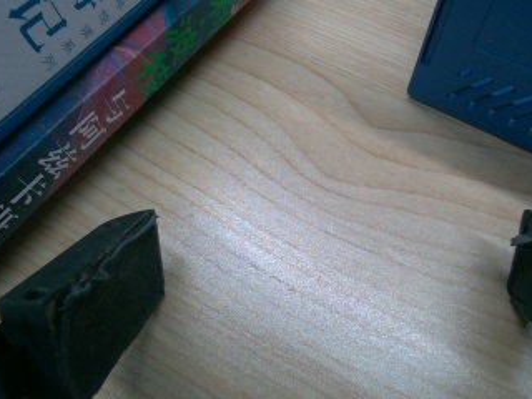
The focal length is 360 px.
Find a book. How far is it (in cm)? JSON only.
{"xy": [29, 168], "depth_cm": 8.4}
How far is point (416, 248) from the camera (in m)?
0.101
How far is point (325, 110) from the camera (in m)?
0.124
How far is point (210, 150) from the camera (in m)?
0.117
